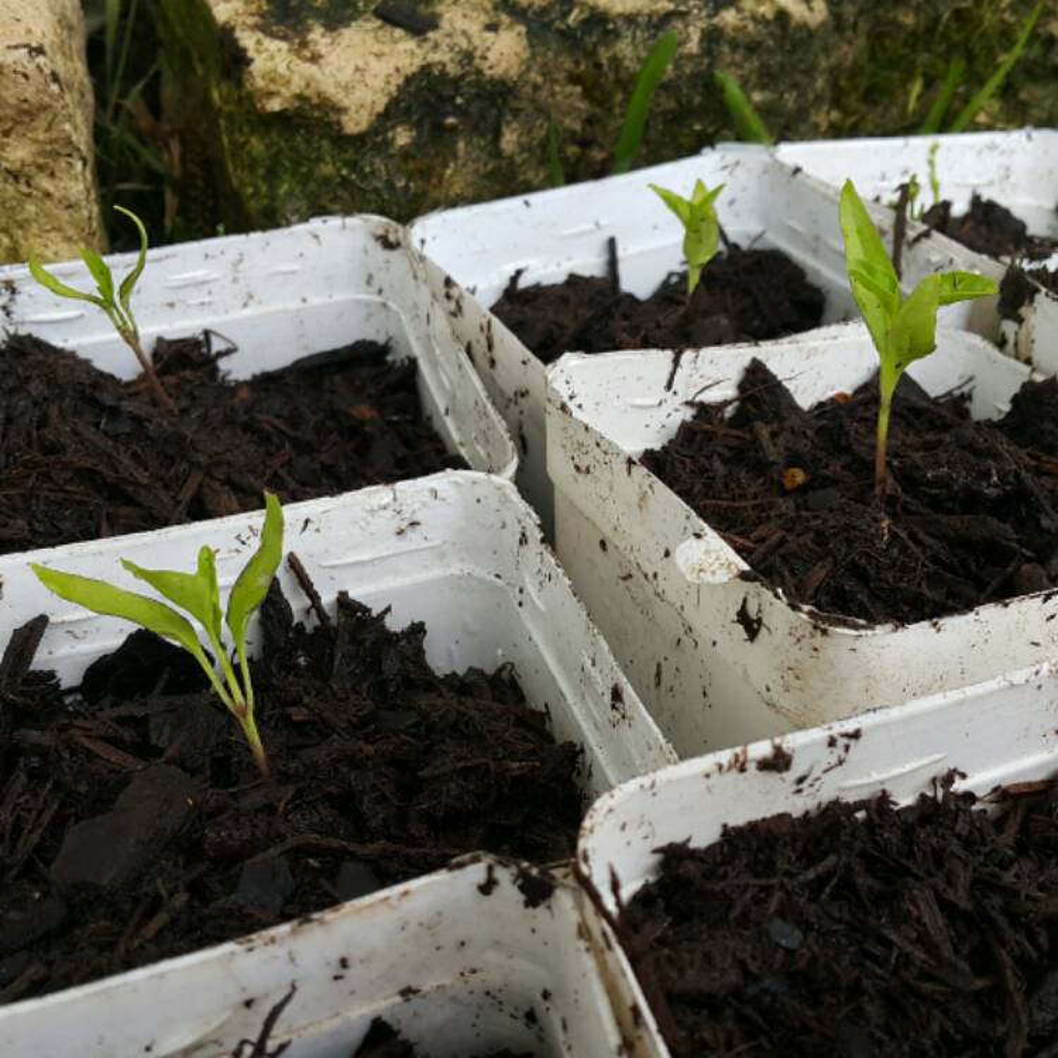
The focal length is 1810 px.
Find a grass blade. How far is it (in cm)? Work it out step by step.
Location: (643, 100)
Edge pixels: (615, 174), (670, 30)
Span in the image = sqrt((670 - 615)^2 + (174 - 30)^2) = 154 px
True span ≈ 3.4 cm
Distance = focal length * true span / span in the image = 1810 * 3.4 / 154 = 40.0 cm
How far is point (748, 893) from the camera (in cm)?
25.6
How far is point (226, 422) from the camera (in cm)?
35.8
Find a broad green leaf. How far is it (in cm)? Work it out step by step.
Location: (122, 605)
Edge pixels: (31, 567), (201, 645)
Span in the image = sqrt((201 - 31)^2 + (645 - 567)^2) = 187 px
True span ≈ 2.7 cm
Distance = focal length * true span / span in the image = 1810 * 2.7 / 187 = 26.1 cm
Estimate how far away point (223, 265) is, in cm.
37.3
